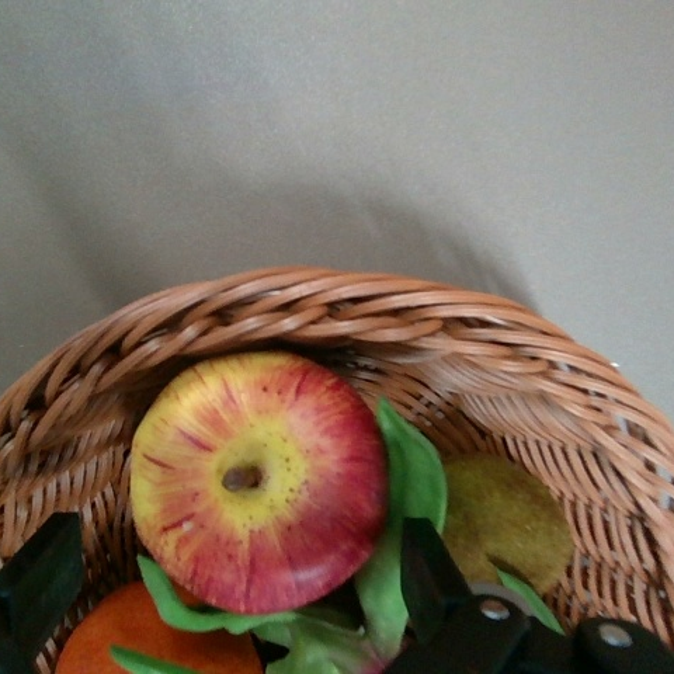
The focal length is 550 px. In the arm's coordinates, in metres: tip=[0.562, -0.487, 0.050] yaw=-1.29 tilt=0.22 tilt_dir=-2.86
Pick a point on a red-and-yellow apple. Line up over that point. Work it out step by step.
Red-and-yellow apple: at (260, 479)
Spot straight below the gripper: (242, 548)
Offset right in the image ≈ 0.007 m
Offset up in the image ≈ 0.035 m
Image right, in the arm's axes = (cos(yaw), sin(yaw)) = (cos(-1.29), sin(-1.29)) = (0.277, -0.961)
Image up, in the arm's axes = (-sin(yaw), cos(yaw)) = (0.961, 0.277)
Move = offset right × image right + offset up × image up = 0.007 × (0.277, -0.961) + 0.035 × (0.961, 0.277) = (0.036, 0.003) m
Goal = tip + move = (0.562, -0.487) + (0.036, 0.003) = (0.598, -0.484) m
Distance to move = √(0.036² + 0.003²) = 0.036 m
Already lined up (within 0.02 m)? 0.036 ≥ 0.02, so no
